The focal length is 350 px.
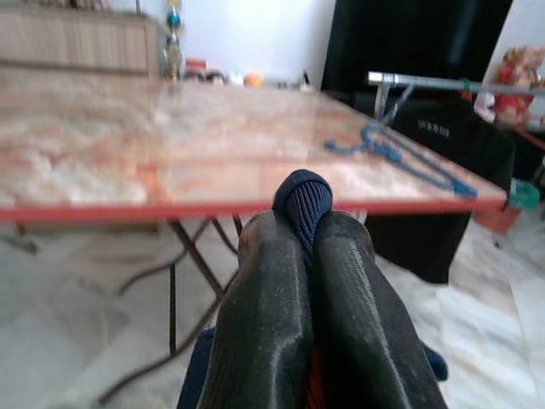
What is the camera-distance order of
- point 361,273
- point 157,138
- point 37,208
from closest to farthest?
point 361,273
point 37,208
point 157,138

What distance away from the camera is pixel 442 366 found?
8.5 centimetres

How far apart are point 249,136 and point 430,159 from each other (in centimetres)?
31.2

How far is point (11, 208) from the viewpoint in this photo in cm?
33.7

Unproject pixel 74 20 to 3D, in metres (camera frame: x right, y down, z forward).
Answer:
(-0.643, -0.583, 1.101)

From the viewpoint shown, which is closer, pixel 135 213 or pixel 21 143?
pixel 135 213

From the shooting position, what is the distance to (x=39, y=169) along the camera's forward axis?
395 mm

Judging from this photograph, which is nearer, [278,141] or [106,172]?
[106,172]

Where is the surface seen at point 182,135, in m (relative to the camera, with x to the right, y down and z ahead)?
(-0.151, -0.110, 0.561)

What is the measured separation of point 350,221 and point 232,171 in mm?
384

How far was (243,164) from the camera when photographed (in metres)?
0.483

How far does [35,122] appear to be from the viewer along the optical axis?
542 mm

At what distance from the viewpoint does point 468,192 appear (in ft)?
1.619

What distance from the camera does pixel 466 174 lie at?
22.33 inches

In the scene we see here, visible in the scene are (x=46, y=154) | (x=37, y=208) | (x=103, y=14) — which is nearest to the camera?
(x=37, y=208)

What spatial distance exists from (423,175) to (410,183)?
1.89 inches

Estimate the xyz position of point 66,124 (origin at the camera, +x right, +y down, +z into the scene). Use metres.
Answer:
(-0.332, -0.125, 0.547)

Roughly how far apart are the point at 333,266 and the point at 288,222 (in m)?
0.020

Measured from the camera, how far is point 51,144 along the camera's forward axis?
0.467 m

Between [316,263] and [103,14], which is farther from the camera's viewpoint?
[103,14]

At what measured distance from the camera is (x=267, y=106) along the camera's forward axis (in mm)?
821

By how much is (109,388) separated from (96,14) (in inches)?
43.91

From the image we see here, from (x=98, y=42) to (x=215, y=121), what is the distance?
78.1 cm
